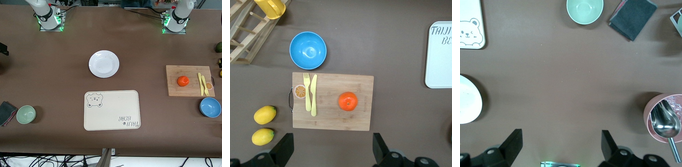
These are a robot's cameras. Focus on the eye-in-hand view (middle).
Quick check: width of the blue bowl at 308,50? -> Somewhere near 13.5 centimetres.
Tell me the distance from the camera to the blue bowl at 308,50. -> Maybe 52.4 centimetres.
What's the actual width across the orange at 348,101? -> Close to 7.3 centimetres.
Estimate the camera's range to the orange at 348,101. -> About 49.6 centimetres from the camera.
